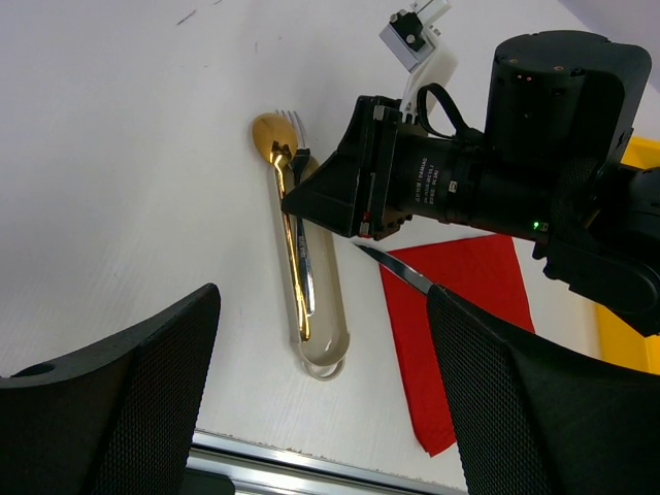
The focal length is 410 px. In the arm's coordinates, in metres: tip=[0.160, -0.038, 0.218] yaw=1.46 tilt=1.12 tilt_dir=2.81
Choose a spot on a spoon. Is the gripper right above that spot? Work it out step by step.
Spoon: pixel (273, 134)
Spot straight below the gripper: (218, 315)
Offset right in the image ≈ 0.037 m
Offset up in the image ≈ 0.160 m
Image right, in the arm's axes = (cos(yaw), sin(yaw)) = (cos(1.46), sin(1.46)) = (0.111, 0.994)
Image up, in the arm's axes = (-sin(yaw), cos(yaw)) = (-0.994, 0.111)
Move = offset right × image right + offset up × image up = 0.037 × (0.111, 0.994) + 0.160 × (-0.994, 0.111) = (-0.155, 0.055) m
Goal = tip + move = (0.160, -0.038) + (-0.155, 0.055) = (0.005, 0.017) m
Length of the move = √((-0.155)² + 0.055²) = 0.164 m
Lined up (within 0.02 m)? 0.164 ≥ 0.02, so no
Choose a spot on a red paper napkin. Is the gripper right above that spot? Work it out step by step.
Red paper napkin: pixel (480, 268)
Spot straight below the gripper: (218, 315)
Offset right in the image ≈ 0.290 m
Offset up in the image ≈ 0.057 m
Image right, in the arm's axes = (cos(yaw), sin(yaw)) = (cos(1.46), sin(1.46)) = (0.111, 0.994)
Image up, in the arm's axes = (-sin(yaw), cos(yaw)) = (-0.994, 0.111)
Move = offset right × image right + offset up × image up = 0.290 × (0.111, 0.994) + 0.057 × (-0.994, 0.111) = (-0.024, 0.295) m
Goal = tip + move = (0.160, -0.038) + (-0.024, 0.295) = (0.136, 0.257) m
Length of the move = √((-0.024)² + 0.295²) = 0.296 m
Lined up (within 0.02 m)? 0.296 ≥ 0.02, so no
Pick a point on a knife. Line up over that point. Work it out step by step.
Knife: pixel (393, 263)
Spot straight below the gripper: (218, 315)
Offset right in the image ≈ 0.169 m
Offset up in the image ≈ 0.054 m
Image right, in the arm's axes = (cos(yaw), sin(yaw)) = (cos(1.46), sin(1.46)) = (0.111, 0.994)
Image up, in the arm's axes = (-sin(yaw), cos(yaw)) = (-0.994, 0.111)
Move = offset right × image right + offset up × image up = 0.169 × (0.111, 0.994) + 0.054 × (-0.994, 0.111) = (-0.035, 0.174) m
Goal = tip + move = (0.160, -0.038) + (-0.035, 0.174) = (0.125, 0.136) m
Length of the move = √((-0.035)² + 0.174²) = 0.177 m
Lined up before moving (within 0.02 m)? 0.177 ≥ 0.02, so no
